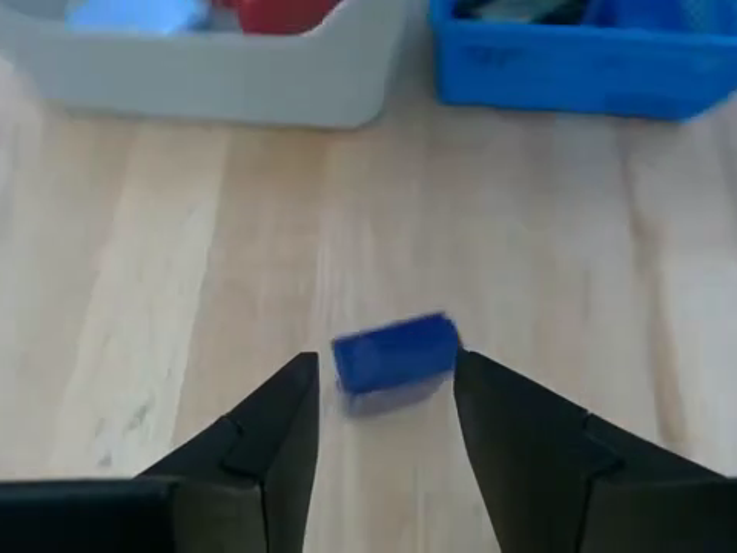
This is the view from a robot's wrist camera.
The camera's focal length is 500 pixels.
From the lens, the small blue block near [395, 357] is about 141 millimeters away.
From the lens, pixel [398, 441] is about 191 millimeters away.
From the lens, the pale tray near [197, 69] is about 198 millimeters away.
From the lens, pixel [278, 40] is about 182 millimeters away.
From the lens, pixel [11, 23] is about 183 millimeters away.
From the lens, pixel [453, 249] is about 222 millimeters away.
